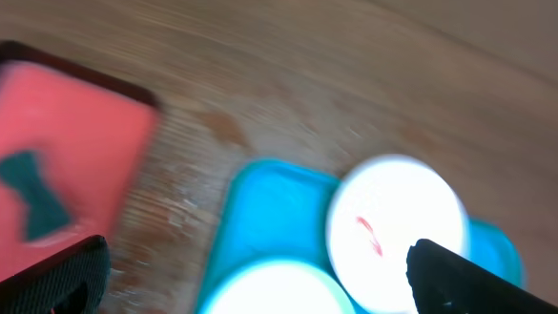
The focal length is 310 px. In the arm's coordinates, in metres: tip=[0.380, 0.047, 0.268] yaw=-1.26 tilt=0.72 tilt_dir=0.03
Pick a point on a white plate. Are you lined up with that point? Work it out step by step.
White plate: pixel (397, 207)
Going straight down, the gripper lands at: (201, 224)
Gap right in the picture: about 0.248 m
Gap up in the picture: about 0.021 m
Picture right, in the arm's axes = (cos(yaw), sin(yaw)) = (cos(-1.26), sin(-1.26)) = (0.306, -0.952)
Picture up, in the arm's axes = (-sin(yaw), cos(yaw)) = (0.952, 0.306)
Move = gap right * picture right + gap up * picture up = 0.248 * (0.306, -0.952) + 0.021 * (0.952, 0.306) = (0.096, -0.230) m
Target = tip + move = (0.380, 0.047) + (0.096, -0.230) = (0.476, -0.183) m
Distance to move = sqrt(0.096^2 + (-0.230)^2) = 0.249 m
Lined up (within 0.02 m)? 0.249 >= 0.02, so no
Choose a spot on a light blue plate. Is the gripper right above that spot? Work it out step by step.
Light blue plate: pixel (280, 193)
Going straight down, the gripper lands at: (201, 224)
Gap right in the picture: about 0.094 m
Gap up in the picture: about 0.038 m
Picture right, in the arm's axes = (cos(yaw), sin(yaw)) = (cos(-1.26), sin(-1.26)) = (0.306, -0.952)
Picture up, in the arm's axes = (-sin(yaw), cos(yaw)) = (0.952, 0.306)
Move = gap right * picture right + gap up * picture up = 0.094 * (0.306, -0.952) + 0.038 * (0.952, 0.306) = (0.065, -0.078) m
Target = tip + move = (0.380, 0.047) + (0.065, -0.078) = (0.445, -0.031) m
Distance to move = sqrt(0.065^2 + (-0.078)^2) = 0.102 m
Lined up (within 0.02 m)? 0.102 >= 0.02, so no
